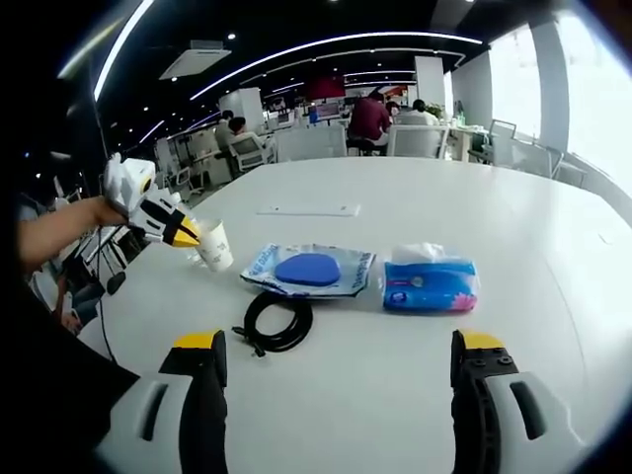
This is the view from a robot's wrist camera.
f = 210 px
**Does the paper cup located at (214, 246) sit beyond the 200 mm mark from the camera?**
Yes.

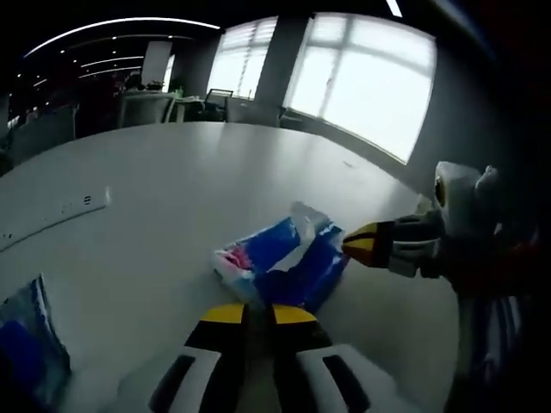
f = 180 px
**Does the white counter located at (172, 189) sit beyond the 100 mm mark from the camera?**
Yes.

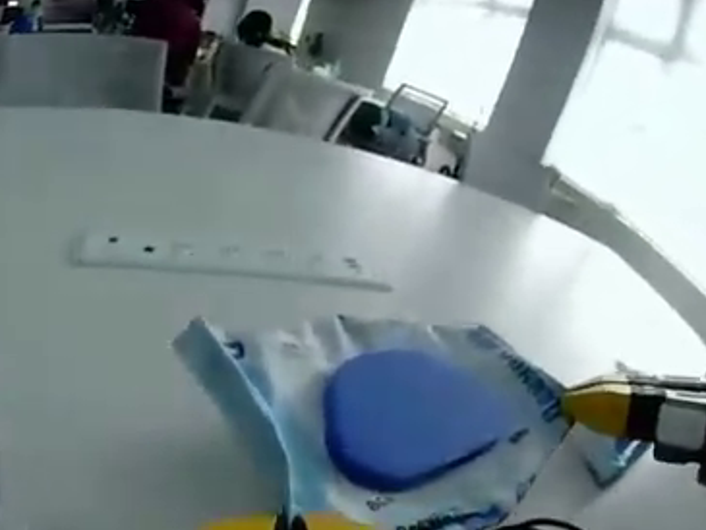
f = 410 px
**Does the flat blue-and-white plastic wipes packet located at (387, 420) sit beyond the 400 mm mark from the camera?**
No.

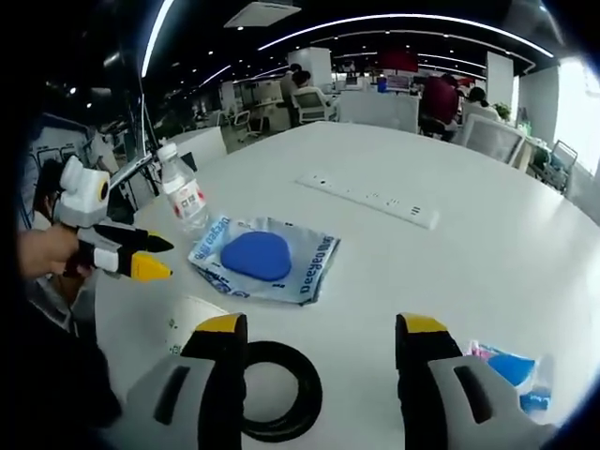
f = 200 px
**Does point (206, 112) sit beyond the 8000 mm mark from the camera?**
No.

